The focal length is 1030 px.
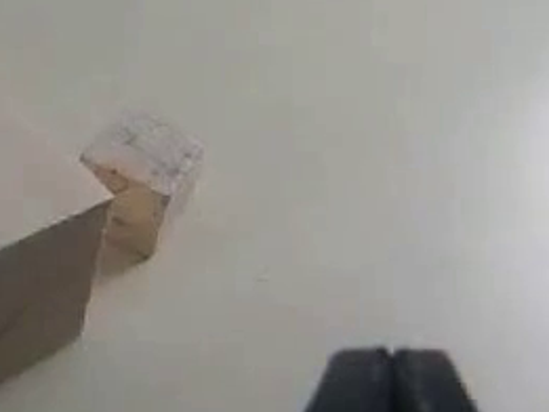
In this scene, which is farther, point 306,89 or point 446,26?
point 446,26

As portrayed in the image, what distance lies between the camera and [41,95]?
1.629 feet

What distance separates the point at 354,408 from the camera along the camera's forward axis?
0.326 feet

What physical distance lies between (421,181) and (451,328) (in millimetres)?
91

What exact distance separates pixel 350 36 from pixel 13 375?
28.9 cm

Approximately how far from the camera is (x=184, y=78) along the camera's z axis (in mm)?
530

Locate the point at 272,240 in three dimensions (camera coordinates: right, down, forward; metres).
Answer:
(-0.001, 0.016, 0.469)

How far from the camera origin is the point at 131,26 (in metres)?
0.549

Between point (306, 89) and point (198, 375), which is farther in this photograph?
point (306, 89)

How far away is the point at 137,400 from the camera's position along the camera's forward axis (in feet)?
1.306

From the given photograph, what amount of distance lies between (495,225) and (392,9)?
6.93 inches

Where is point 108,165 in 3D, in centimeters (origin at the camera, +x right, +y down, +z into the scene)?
(-6.5, -1.7, 42.1)

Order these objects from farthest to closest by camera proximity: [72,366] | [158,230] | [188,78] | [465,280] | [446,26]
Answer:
1. [446,26]
2. [188,78]
3. [465,280]
4. [158,230]
5. [72,366]

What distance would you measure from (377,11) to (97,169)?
0.259 meters

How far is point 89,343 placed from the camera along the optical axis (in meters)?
0.410

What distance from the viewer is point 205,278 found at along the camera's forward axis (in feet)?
1.461

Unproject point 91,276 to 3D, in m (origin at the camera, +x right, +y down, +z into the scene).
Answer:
(-0.065, 0.025, 0.382)

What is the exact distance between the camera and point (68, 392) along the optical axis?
0.394 m

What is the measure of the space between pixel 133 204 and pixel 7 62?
126 mm

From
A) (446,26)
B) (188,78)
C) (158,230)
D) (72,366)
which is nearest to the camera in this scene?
(72,366)

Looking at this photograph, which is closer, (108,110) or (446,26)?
(108,110)

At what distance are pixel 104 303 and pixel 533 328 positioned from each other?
0.192 m

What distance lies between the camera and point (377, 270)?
47.2 centimetres
